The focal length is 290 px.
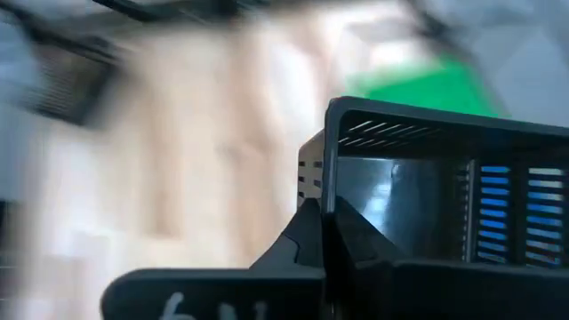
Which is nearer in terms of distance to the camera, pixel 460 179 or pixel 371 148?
pixel 371 148

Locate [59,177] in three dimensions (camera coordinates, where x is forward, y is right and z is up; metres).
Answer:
(0.498, -0.400, -0.029)

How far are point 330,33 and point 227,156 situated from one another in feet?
1.05

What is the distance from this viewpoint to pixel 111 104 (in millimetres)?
546

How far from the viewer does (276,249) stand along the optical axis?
0.214ft

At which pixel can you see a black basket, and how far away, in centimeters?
[427,188], 19.0 centimeters

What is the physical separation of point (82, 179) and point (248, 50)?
0.39 m

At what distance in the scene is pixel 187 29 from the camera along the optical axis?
0.60 m

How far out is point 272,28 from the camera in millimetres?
587

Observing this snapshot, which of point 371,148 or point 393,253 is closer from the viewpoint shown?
point 393,253

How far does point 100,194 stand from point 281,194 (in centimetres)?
30.9

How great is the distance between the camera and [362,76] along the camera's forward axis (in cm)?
52.9

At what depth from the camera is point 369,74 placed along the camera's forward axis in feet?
1.74

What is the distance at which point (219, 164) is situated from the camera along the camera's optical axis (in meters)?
0.48

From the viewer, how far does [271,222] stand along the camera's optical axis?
443mm

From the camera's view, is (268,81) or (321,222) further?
(268,81)

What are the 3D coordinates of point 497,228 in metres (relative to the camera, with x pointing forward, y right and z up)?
(0.187, 0.139, -0.044)

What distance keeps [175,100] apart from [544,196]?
537mm
